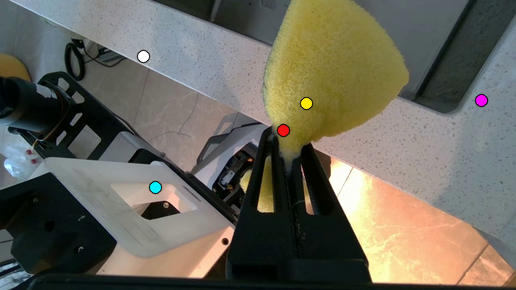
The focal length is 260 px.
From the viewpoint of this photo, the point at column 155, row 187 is 0.38 m away.
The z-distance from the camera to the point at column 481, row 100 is 0.28 m.
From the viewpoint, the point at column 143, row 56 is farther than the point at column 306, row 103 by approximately 0.32 m.
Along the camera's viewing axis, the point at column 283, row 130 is 0.12 m out.
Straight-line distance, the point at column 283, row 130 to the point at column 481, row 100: 0.28 m.
